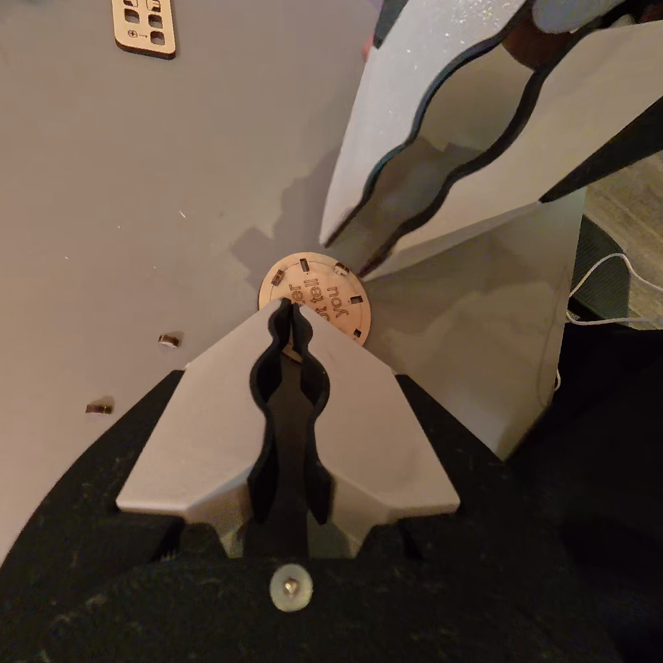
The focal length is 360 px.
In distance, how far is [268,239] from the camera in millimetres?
162

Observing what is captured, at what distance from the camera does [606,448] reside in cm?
16.9

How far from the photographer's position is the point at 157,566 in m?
0.049

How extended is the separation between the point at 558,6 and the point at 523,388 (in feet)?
0.520

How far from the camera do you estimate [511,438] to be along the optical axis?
192mm

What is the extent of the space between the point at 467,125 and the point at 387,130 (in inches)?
6.29

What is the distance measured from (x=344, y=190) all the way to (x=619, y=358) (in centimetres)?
18.4

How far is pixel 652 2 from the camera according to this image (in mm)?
99

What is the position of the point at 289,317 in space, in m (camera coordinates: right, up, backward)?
(-0.017, 0.005, -0.132)

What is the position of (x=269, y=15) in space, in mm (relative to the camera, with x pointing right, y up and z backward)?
(-35, 169, -196)

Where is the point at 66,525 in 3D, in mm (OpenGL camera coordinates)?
(-45, -33, -56)

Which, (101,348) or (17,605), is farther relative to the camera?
(101,348)

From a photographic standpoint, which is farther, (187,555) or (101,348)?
(101,348)

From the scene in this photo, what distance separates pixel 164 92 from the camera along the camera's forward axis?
157mm

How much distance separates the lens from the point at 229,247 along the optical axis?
0.500 feet

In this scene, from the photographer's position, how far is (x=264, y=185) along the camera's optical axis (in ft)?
0.551

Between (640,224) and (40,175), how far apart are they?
2288 millimetres

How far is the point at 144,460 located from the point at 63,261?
96 millimetres

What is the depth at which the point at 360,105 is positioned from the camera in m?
0.116

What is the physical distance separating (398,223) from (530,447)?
131 mm
